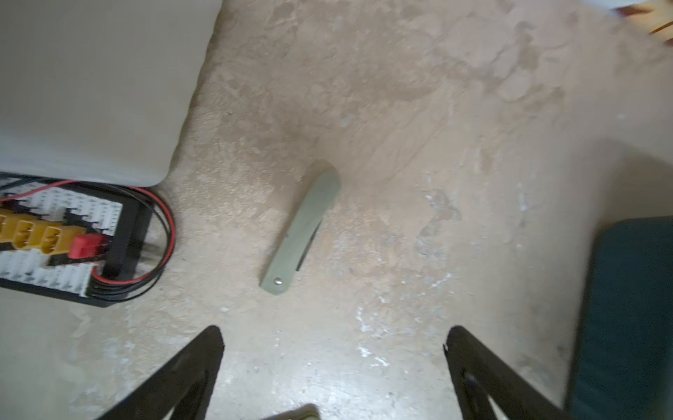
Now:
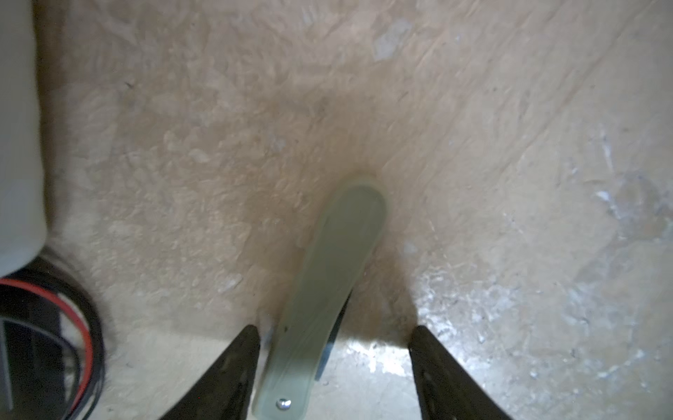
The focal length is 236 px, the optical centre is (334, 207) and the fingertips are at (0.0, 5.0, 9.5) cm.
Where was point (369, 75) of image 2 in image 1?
[337, 132]
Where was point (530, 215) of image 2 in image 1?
[400, 201]
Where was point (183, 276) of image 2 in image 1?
[232, 208]
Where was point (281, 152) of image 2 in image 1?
[295, 155]
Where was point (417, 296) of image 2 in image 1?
[351, 233]
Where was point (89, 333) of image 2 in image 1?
[168, 234]
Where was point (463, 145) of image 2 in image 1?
[373, 166]
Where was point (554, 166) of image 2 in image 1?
[409, 182]
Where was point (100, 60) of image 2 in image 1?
[218, 100]
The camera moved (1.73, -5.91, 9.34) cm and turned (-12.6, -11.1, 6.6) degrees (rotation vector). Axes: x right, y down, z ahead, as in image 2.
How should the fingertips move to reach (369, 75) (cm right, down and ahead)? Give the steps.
In image 1: (337, 132)
Lens distortion: small, but non-square pixels can throw off triangulation
Depth by eye ≈ 8.2 cm
Right of the camera ≈ 1.2 cm
Down from the camera ≈ -4.3 cm
Offset = (right, down, depth) - fingertips = (1.2, -4.3, 8.2) - (0.0, 5.0, 9.5) = (1.2, -9.3, -1.3) cm
Between the fingers? no
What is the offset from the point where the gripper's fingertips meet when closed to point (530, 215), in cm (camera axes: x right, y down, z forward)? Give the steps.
In image 1: (400, 201)
Lens distortion: small
Without the rotation = (400, 201) rotated by (12.6, 11.1, -6.6) degrees = (452, 134)
Disparity in y = 134 - 215 = -81 px
Pixels from centre = 134 - 207 = -73 px
Depth = (focal length × move down - pixels from centre × move ahead) / disparity = (236 × (-5.91) - (-73) × 9.34) / (-81) = (-1394.76 - (-681.82)) / (-81) = -712.94 / (-81) = 8.8 cm
Right of the camera = (x - centre x) × depth / focal length = (530 - 334) × 8.8 / 236 = 7.3 cm
Down from the camera = (y - centre y) × depth / focal length = (215 - 207) × 8.8 / 236 = 0.3 cm
Offset = (right, down, depth) - fingertips = (7.3, 0.3, 8.8) - (0.0, 5.0, 9.5) = (7.3, -4.7, -0.7) cm
Between the fingers? no
